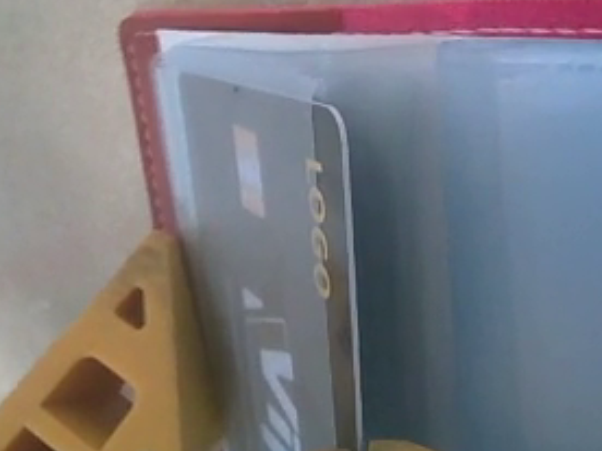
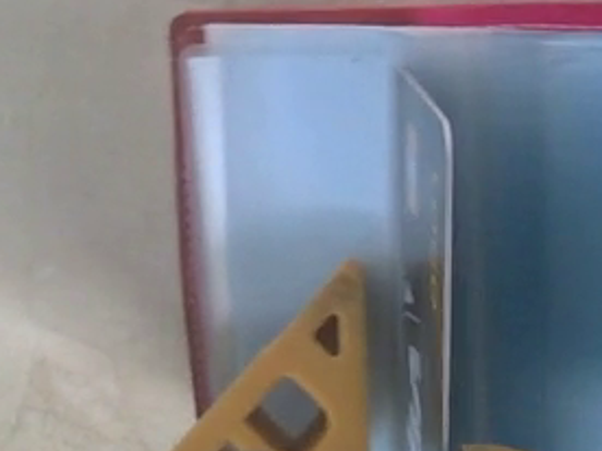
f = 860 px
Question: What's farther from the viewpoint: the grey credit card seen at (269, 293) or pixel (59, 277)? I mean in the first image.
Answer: pixel (59, 277)

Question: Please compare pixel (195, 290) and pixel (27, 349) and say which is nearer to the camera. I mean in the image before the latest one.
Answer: pixel (195, 290)

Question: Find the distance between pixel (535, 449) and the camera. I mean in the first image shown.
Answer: 9 cm

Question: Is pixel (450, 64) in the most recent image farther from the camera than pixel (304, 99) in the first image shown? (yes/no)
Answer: yes

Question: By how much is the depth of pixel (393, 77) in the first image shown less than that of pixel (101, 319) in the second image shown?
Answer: 14 cm

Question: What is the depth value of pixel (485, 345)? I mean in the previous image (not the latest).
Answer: 9 cm

